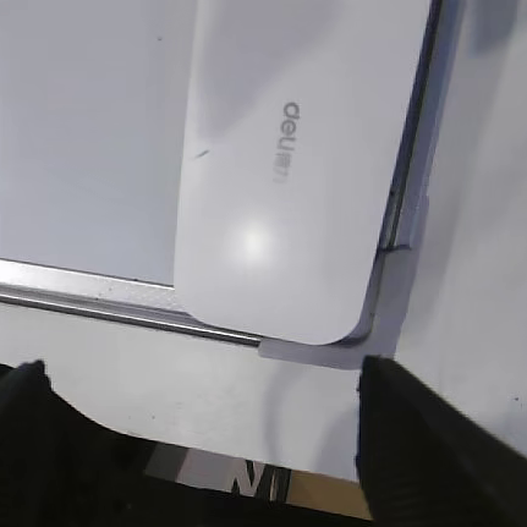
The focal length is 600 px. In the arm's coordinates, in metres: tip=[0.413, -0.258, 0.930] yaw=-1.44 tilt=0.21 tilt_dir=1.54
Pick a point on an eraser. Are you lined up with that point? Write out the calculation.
Eraser: at (302, 160)
Spot straight below the gripper: (244, 263)
Error right in the image ~ 0.016 m
Error up in the image ~ 0.033 m
Image right, in the arm's axes = (cos(yaw), sin(yaw)) = (cos(-1.44), sin(-1.44)) = (0.130, -0.991)
Image up, in the arm's axes = (-sin(yaw), cos(yaw)) = (0.991, 0.130)
Move = error right * image right + error up * image up = 0.016 * (0.130, -0.991) + 0.033 * (0.991, 0.130) = (0.035, -0.012) m
New position = tip + move = (0.413, -0.258) + (0.035, -0.012) = (0.448, -0.270) m
Length of the move = sqrt(0.035**2 + (-0.012)**2) = 0.037 m
Lined up (within 0.02 m)? 0.037 >= 0.02, so no
